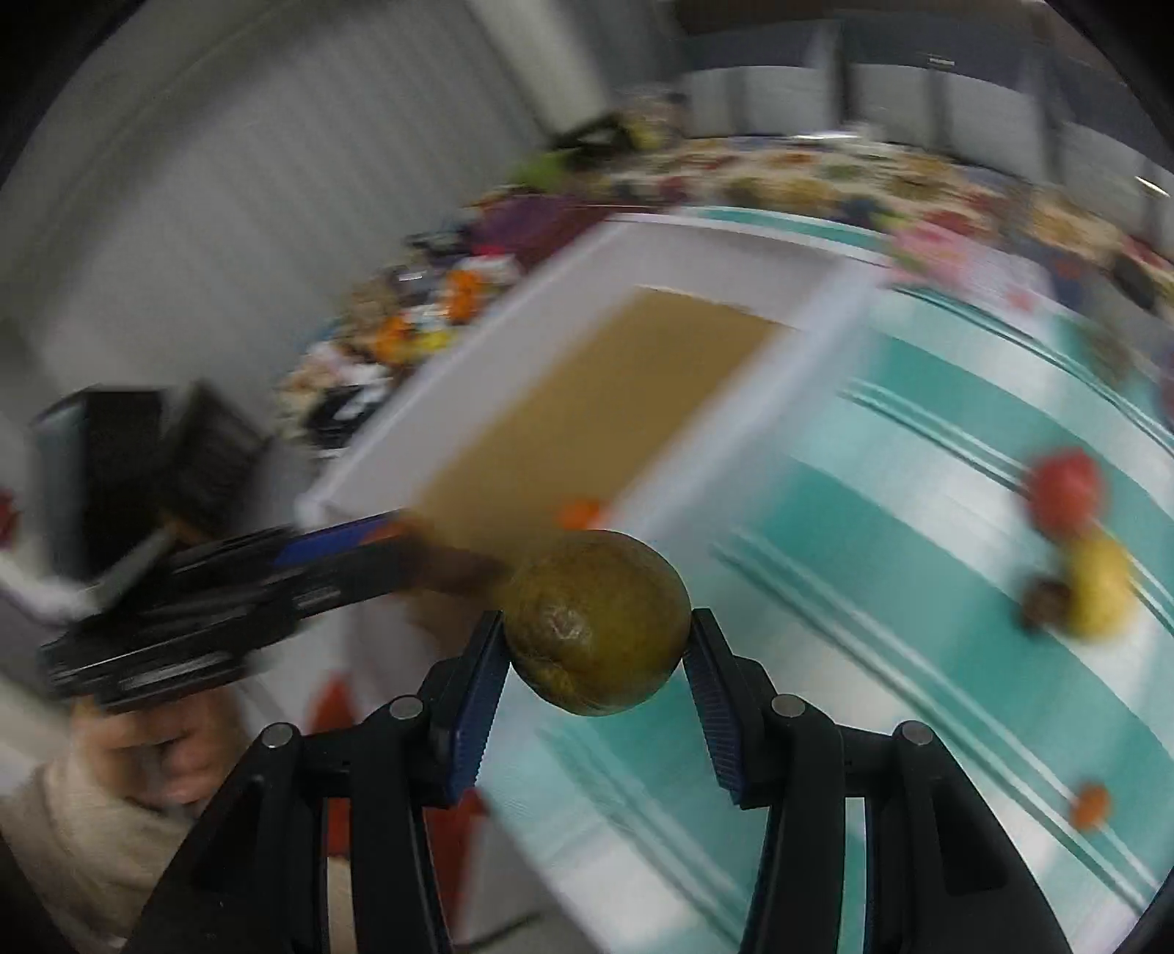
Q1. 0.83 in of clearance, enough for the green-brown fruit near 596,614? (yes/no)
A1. no

